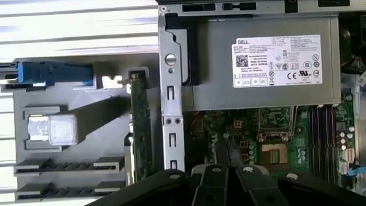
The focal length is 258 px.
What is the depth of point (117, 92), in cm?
37.2
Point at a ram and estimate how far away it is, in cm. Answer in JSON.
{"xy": [139, 123], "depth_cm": 31.5}
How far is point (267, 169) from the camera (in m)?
0.365
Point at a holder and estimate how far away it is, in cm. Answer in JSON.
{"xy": [65, 167], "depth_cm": 36.2}
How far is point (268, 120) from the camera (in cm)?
36.5
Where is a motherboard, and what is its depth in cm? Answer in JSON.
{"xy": [247, 131], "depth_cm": 36.3}
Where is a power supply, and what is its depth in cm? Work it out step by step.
Position in the image: (260, 68)
Endpoints: (198, 64), (339, 57)
Size in the image = √((339 - 198)² + (64 - 57)²) = 141 px
Real size ≈ 12.2 cm
Depth = focal length · real size / size in the image = 258 · 12.2 / 141 = 22.3 cm
